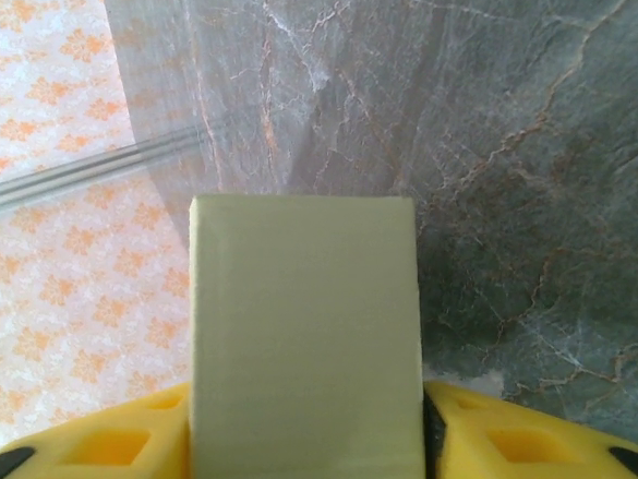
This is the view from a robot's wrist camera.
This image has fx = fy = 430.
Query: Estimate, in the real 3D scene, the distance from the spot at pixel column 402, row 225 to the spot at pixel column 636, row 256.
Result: approximately 49 millimetres
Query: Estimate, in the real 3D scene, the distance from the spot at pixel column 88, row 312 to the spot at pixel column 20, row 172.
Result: approximately 270 millimetres
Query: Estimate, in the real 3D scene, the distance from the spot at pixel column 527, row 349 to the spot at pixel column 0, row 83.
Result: approximately 672 millimetres
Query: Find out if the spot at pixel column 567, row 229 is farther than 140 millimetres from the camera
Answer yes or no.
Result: no
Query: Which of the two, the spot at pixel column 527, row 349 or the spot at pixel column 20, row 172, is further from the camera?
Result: the spot at pixel column 20, row 172
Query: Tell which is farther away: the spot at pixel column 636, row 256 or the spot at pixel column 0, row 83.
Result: the spot at pixel column 0, row 83
